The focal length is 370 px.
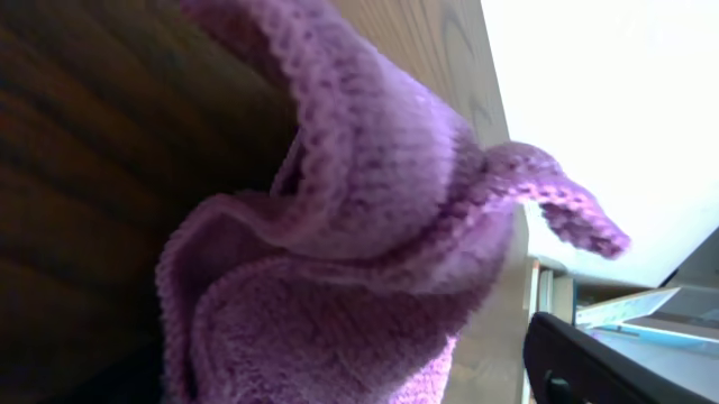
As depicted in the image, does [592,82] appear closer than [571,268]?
Yes

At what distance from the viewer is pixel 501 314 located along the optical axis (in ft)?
1.92

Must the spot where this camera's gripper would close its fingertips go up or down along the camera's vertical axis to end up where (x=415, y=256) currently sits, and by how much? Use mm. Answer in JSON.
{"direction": "up", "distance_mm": 24}

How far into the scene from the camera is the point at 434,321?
0.08 m

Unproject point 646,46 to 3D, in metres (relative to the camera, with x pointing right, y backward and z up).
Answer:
(0.332, -0.421, 0.183)

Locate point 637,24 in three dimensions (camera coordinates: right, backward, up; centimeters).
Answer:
(30.2, -39.5, 19.6)

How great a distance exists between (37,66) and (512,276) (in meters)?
0.74

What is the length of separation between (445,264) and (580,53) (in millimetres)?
477

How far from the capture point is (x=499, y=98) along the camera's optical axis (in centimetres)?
45.9

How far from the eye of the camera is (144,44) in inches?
3.16

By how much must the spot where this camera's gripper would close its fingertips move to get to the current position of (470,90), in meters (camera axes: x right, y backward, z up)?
(0.100, -0.237, 0.137)

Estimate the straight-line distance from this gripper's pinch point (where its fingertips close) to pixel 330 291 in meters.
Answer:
0.03

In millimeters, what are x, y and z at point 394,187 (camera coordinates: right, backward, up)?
(6, -64, 3)

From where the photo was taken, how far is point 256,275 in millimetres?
73

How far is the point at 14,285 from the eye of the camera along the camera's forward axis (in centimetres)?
6.4

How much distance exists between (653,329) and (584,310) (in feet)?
3.57

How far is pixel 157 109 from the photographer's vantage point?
0.08 metres

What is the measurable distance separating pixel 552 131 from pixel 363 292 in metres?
0.60

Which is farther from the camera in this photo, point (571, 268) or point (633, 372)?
point (571, 268)

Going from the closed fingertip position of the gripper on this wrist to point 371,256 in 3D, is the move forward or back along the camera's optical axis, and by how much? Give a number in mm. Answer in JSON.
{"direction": "back", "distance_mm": 25}

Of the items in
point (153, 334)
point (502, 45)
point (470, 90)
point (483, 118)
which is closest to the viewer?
point (153, 334)

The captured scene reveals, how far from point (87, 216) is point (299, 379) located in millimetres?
55

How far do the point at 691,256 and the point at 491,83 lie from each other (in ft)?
3.28

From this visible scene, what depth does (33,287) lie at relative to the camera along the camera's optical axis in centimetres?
6.6

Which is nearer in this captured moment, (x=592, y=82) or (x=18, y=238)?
(x=18, y=238)

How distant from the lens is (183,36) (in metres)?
0.09

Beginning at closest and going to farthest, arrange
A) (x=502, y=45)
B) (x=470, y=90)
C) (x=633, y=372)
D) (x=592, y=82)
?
(x=633, y=372), (x=470, y=90), (x=502, y=45), (x=592, y=82)
